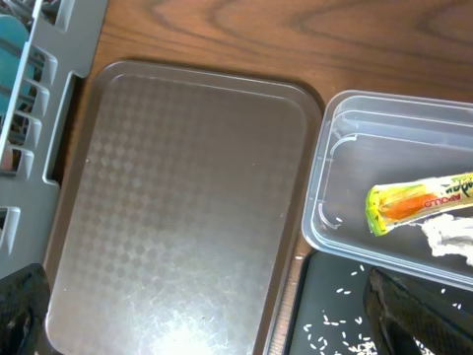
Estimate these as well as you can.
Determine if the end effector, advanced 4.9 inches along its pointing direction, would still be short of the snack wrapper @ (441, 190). yes
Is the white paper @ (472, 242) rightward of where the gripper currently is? yes
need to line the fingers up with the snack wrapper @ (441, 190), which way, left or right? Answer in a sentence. I'm going with right.
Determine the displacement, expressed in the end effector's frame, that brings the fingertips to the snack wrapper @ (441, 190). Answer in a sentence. It's 8.8 inches to the right, 2.5 inches down and 7.7 inches forward.
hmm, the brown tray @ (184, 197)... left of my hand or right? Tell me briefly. Left!
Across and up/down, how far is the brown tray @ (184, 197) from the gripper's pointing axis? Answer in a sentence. The alignment correction needed for the brown tray @ (184, 197) in the tool frame is 0.9 inches to the left and 4.6 inches down.
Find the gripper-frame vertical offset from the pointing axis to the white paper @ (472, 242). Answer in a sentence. For the arm to point straight at the white paper @ (472, 242), its up/down shift in the end effector's frame is 4.0 inches down.
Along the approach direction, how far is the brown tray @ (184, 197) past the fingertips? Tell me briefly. 10.9 inches along the approach axis.
